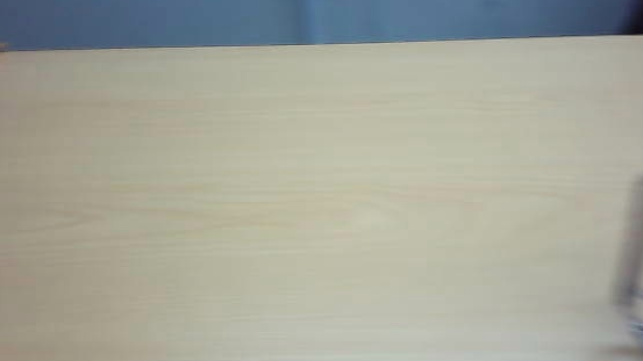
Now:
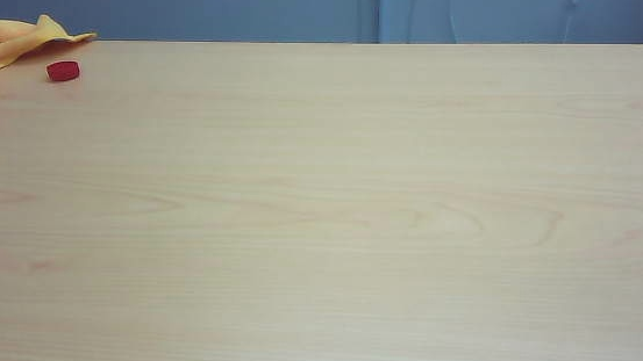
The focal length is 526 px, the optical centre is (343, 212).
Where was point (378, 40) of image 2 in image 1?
[303, 41]
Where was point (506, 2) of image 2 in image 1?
[428, 1]
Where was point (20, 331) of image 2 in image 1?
out of view
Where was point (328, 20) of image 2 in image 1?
[254, 22]
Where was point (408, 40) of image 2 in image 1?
[336, 39]
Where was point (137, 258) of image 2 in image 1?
[59, 276]
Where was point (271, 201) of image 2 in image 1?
[200, 208]
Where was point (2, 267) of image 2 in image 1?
out of view
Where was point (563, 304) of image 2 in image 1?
[487, 289]
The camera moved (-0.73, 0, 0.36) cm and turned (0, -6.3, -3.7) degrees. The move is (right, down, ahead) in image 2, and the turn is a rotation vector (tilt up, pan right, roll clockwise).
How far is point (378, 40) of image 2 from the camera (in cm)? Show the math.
Same point in image 1: (303, 41)
Lens distortion: small
Without the rotation = (303, 41) rotated by (0, 6.3, 3.7) degrees = (372, 41)
Parallax in x = 372 − 378 = -6 px, too small to triangulate
Estimated depth ≈ 183.4 cm
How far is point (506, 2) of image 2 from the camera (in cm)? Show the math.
Same point in image 1: (428, 1)
Lens distortion: small
Without the rotation = (428, 1) rotated by (0, 6.3, 3.7) degrees = (503, 4)
Parallax in x = 503 − 506 = -3 px, too small to triangulate
Estimated depth ≈ 173.0 cm
